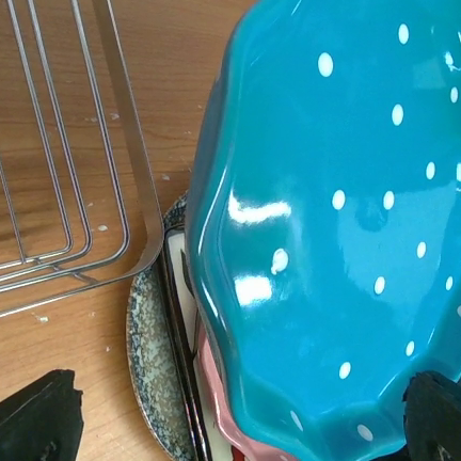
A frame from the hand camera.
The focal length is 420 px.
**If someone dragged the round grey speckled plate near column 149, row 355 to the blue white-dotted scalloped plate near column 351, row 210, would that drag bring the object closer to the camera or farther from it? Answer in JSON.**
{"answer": "closer"}

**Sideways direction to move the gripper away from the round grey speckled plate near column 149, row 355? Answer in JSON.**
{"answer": "right"}

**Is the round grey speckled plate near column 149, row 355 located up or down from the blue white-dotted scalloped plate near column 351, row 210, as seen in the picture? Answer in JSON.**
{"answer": "down"}

